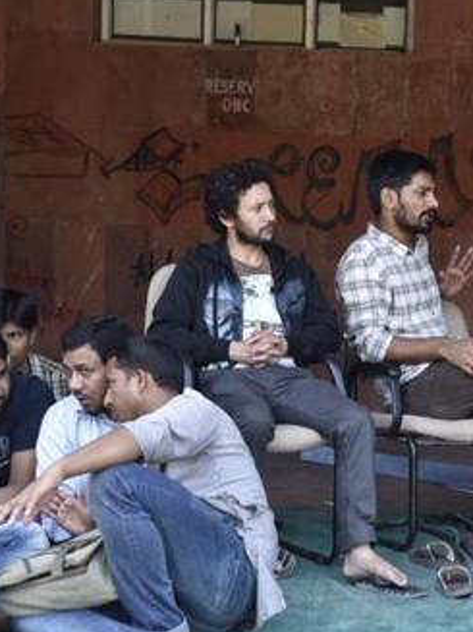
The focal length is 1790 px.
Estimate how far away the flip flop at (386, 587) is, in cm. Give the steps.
Edges: (349, 582), (425, 591)
Real size ≈ 24.4 cm
Size in the image = √((425 - 349)² + (591 - 582)²) = 77 px
Depth = focal length × real size / size in the image = 1790 × 24.4 / 77 = 567.2 cm
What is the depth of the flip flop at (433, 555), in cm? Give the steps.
Edges: (409, 558), (454, 548)
Real size ≈ 16.1 cm
Size in the image = √((454 - 409)² + (558 - 548)²) = 46 px
Depth = focal length × real size / size in the image = 1790 × 16.1 / 46 = 626.5 cm
